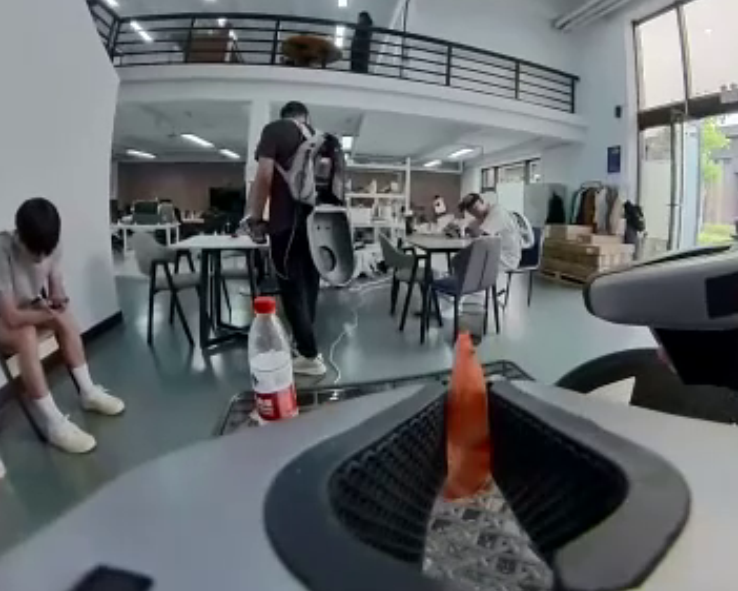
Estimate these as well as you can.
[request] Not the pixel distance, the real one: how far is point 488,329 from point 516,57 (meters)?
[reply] 4.55 m
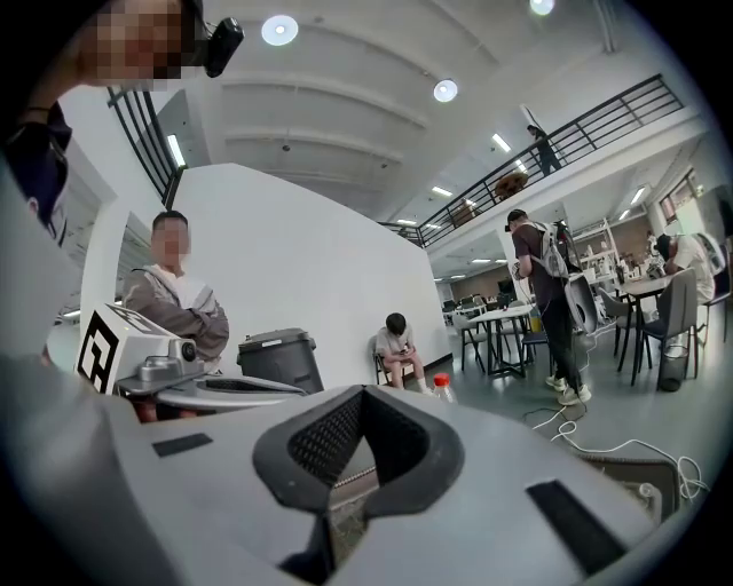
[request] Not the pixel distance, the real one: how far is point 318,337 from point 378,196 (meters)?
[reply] 5.56 m
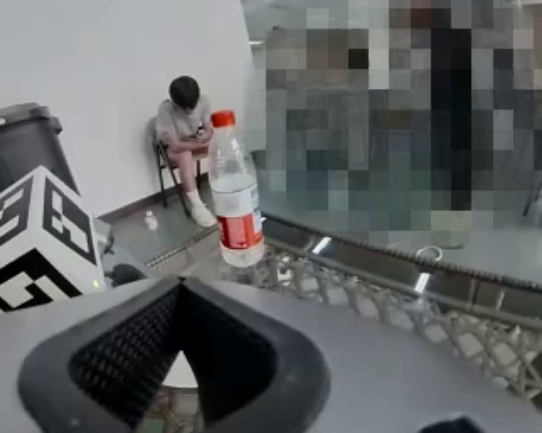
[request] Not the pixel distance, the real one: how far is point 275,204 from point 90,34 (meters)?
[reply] 1.89 m
